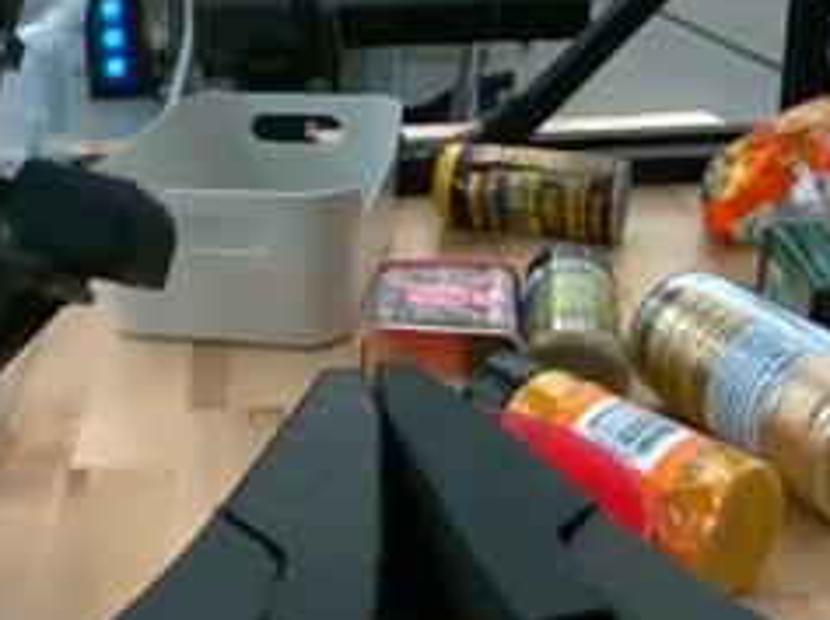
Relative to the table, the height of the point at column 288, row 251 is 5.5 cm.
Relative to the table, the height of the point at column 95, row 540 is 0.0 cm.
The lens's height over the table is 23.5 cm.
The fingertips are 18.3 cm off the table.
